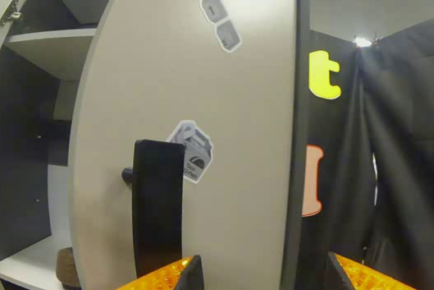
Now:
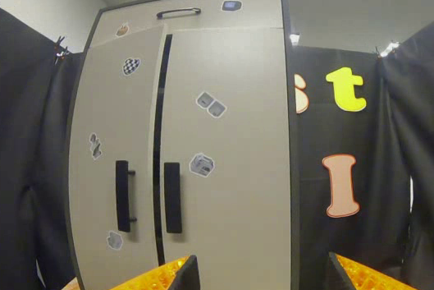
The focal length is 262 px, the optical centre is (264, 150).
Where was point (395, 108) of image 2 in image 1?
[368, 102]
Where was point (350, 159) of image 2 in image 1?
[318, 152]
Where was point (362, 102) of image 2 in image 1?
[336, 90]
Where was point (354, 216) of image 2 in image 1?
[315, 216]
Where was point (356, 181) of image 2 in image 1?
[321, 178]
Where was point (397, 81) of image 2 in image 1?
[375, 74]
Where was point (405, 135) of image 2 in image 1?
[377, 133]
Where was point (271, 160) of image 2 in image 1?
[275, 152]
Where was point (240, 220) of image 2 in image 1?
[219, 247]
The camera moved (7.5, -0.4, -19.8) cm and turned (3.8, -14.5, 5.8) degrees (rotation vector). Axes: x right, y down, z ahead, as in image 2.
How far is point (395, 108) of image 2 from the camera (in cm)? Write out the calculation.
Same point in image 1: (368, 102)
Lens distortion: too large to triangulate
Depth ≈ 123.5 cm
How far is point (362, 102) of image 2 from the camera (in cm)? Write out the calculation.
Same point in image 1: (336, 90)
Lens distortion: too large to triangulate
Depth ≈ 125.3 cm
